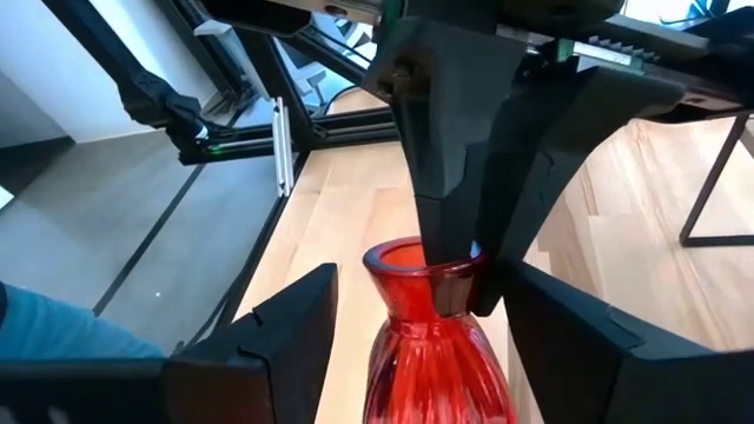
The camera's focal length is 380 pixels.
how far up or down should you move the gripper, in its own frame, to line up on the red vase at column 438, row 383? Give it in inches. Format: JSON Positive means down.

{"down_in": 0.9}

